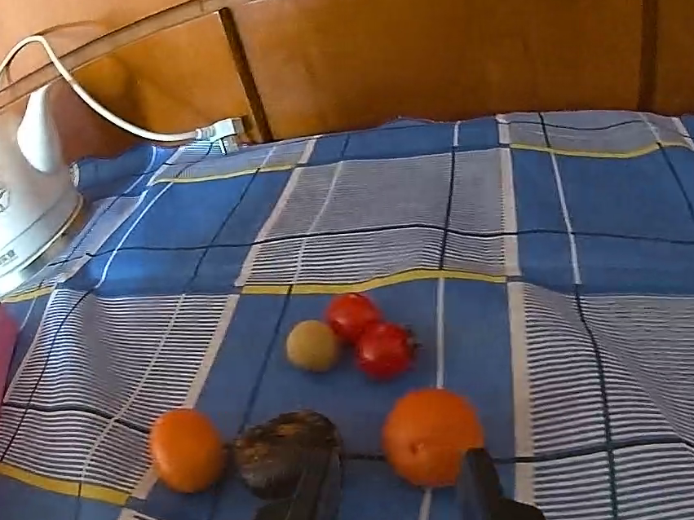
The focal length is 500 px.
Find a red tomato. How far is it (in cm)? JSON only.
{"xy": [384, 350], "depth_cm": 23.6}
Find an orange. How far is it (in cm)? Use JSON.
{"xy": [430, 427], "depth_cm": 18.5}
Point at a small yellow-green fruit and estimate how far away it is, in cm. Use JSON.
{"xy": [311, 345], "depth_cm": 24.5}
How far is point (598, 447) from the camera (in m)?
0.190
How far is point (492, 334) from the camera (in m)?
0.243
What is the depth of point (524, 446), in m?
0.204
